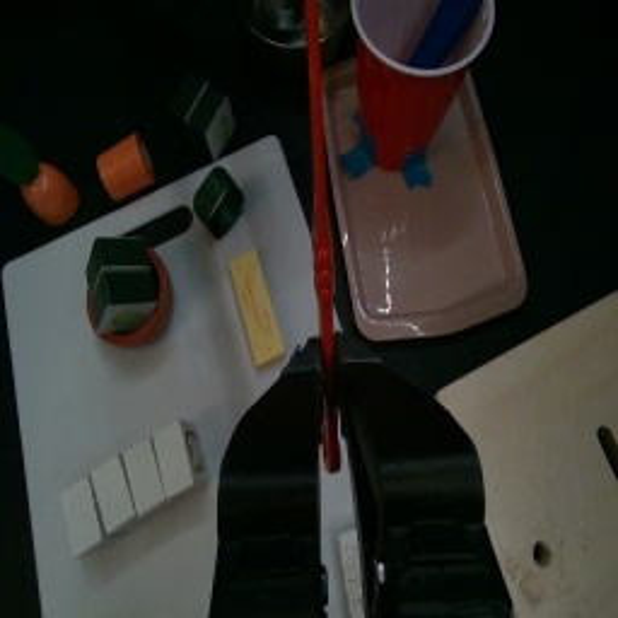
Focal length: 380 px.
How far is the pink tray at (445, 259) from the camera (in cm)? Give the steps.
Actual size ~ 14.6 cm
Edge pixels: (335, 208), (497, 180)
Size in pixels = sqrt((497 - 335)**2 + (208 - 180)**2) = 164 px
Distance = focal length * actual size / size in pixels = 380 * 14.6 / 164 = 33.8 cm
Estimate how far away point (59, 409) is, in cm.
31.7
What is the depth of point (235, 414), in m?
0.308
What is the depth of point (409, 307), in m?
0.322
